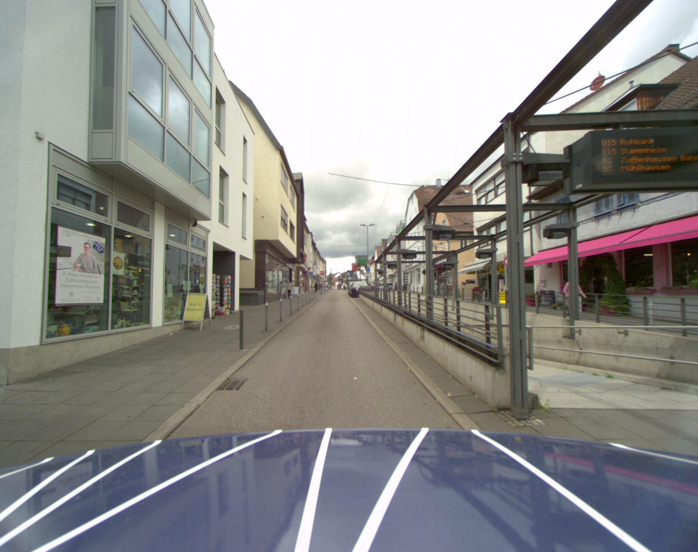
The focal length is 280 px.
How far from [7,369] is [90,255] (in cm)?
233

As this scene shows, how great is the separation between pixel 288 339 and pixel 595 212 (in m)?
15.2

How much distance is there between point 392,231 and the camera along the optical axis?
68711 mm

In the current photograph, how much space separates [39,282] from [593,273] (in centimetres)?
1921

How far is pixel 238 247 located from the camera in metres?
13.9

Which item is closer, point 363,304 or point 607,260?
point 607,260

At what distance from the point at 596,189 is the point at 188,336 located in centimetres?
920

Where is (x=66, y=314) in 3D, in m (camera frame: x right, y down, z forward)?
(-5.10, 0.68, 4.70)

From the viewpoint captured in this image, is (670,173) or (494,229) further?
(494,229)

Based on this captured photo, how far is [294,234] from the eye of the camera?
2712 cm

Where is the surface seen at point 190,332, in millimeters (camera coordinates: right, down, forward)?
(-5149, 1822, 8694)

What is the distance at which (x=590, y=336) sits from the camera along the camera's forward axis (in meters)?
5.60

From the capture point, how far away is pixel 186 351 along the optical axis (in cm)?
649

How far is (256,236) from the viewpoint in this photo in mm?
19165

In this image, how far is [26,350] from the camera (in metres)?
4.02

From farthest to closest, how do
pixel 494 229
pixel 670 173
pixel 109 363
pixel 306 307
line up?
1. pixel 494 229
2. pixel 306 307
3. pixel 109 363
4. pixel 670 173

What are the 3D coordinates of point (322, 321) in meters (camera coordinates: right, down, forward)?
(-1.22, 1.94, 11.86)

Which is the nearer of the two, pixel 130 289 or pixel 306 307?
pixel 130 289

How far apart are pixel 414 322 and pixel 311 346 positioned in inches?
105

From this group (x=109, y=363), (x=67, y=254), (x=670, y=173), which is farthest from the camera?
(x=109, y=363)

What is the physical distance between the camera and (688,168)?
121 inches

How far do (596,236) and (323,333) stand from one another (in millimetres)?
13283

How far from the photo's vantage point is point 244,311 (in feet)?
48.3
